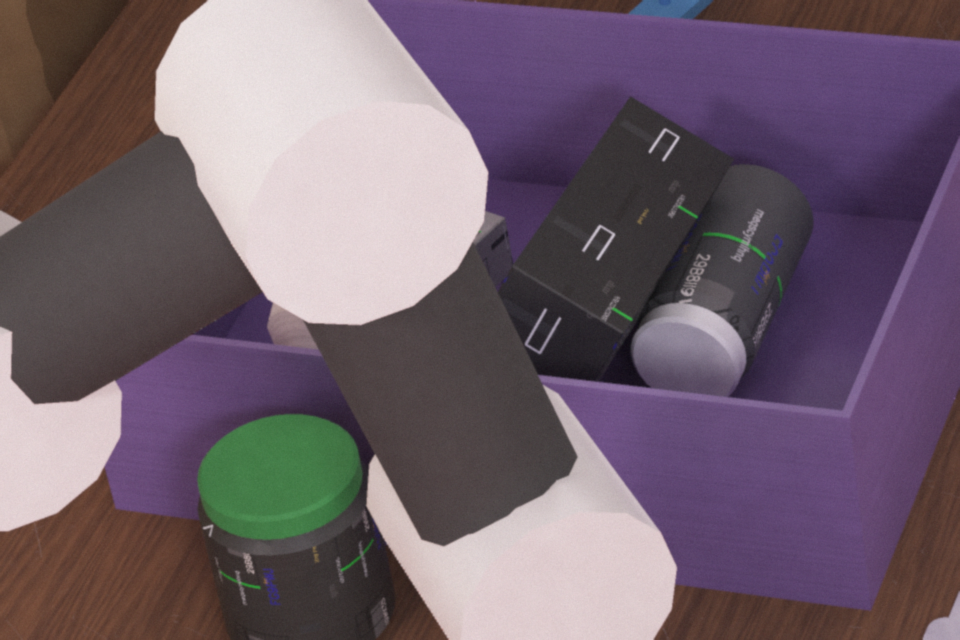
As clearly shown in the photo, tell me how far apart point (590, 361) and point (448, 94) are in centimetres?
30.0

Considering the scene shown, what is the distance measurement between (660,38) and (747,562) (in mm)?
334

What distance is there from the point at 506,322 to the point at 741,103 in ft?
1.648

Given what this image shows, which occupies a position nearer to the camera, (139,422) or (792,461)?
(792,461)

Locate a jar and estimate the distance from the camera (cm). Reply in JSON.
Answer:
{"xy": [723, 285], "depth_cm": 198.5}

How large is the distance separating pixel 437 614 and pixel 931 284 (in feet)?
1.210

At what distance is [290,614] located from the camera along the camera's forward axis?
1868 mm

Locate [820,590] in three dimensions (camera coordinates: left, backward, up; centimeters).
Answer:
(-16.2, -187.7, -12.9)

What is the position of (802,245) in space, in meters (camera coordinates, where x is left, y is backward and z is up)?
(-0.168, -2.051, 0.039)

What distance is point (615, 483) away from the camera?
168.1 cm

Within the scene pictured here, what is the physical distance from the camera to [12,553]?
6.553 feet

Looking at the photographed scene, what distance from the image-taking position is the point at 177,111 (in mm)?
1555

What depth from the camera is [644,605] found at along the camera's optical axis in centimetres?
168.4

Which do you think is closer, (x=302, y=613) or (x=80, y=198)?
(x=80, y=198)

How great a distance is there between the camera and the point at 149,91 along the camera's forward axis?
2310mm

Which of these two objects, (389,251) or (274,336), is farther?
(274,336)

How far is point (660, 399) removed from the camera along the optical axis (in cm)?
183.4

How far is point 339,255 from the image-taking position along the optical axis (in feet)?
4.984
